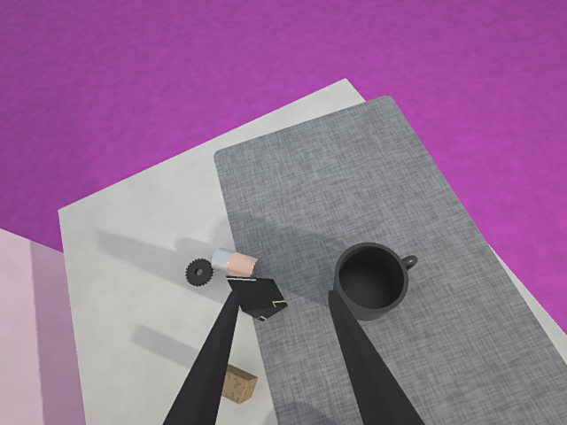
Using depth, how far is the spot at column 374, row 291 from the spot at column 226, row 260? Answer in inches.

8.1in.

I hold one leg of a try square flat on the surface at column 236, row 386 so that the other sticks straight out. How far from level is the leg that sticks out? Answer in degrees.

90 deg.

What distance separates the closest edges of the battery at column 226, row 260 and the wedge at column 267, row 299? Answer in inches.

0.3in.

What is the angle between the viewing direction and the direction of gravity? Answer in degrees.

26 deg.

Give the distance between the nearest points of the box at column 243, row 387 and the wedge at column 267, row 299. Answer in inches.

2.5in.

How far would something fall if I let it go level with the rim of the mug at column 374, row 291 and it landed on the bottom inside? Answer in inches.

3.0in.

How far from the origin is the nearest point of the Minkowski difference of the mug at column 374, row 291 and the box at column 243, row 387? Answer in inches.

5.3in.

